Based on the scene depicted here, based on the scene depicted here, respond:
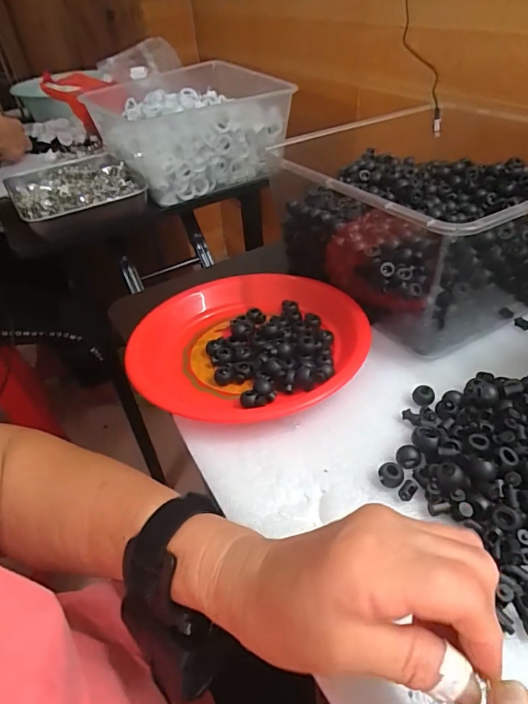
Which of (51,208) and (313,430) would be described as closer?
(313,430)

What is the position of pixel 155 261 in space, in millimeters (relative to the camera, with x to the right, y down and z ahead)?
(-207, -173, 857)

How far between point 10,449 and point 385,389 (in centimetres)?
29.8

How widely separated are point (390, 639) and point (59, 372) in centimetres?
125.9

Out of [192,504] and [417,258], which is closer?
[192,504]

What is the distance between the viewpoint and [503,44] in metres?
0.764

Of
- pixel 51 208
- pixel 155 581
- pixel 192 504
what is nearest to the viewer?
pixel 155 581

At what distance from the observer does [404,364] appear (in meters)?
0.425

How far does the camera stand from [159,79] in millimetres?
871

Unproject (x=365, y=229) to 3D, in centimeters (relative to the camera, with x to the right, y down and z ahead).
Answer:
(10.3, -12.4, 45.3)

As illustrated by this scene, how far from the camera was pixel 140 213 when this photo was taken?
733 mm

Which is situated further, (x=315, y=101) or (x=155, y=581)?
(x=315, y=101)

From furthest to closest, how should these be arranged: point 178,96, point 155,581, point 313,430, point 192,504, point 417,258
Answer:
1. point 178,96
2. point 417,258
3. point 313,430
4. point 192,504
5. point 155,581

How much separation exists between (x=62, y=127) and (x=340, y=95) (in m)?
0.636

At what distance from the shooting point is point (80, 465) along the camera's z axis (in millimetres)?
310

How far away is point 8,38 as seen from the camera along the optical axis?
3.570 feet

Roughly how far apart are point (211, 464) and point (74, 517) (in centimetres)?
10.6

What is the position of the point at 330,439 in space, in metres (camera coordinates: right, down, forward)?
(0.053, 0.070, 0.363)

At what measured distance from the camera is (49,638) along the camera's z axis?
231 mm

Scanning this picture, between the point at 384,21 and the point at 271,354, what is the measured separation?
915 mm

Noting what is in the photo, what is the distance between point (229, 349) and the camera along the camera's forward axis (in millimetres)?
436

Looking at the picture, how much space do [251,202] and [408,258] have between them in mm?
508

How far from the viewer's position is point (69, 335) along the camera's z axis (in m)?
0.978
